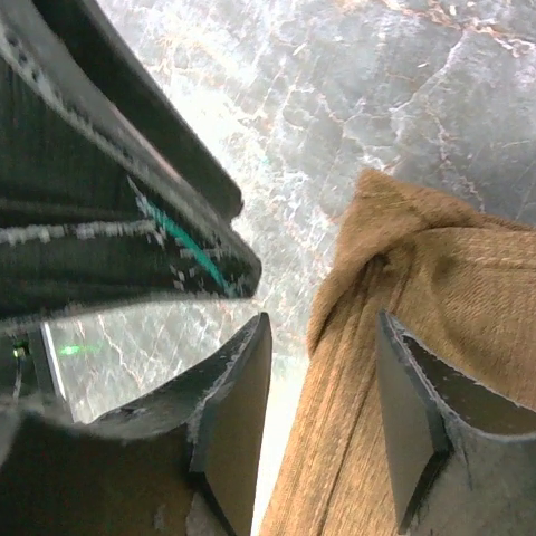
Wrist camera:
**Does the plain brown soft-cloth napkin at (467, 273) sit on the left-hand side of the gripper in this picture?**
no

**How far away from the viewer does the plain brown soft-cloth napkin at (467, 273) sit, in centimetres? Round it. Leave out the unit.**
16

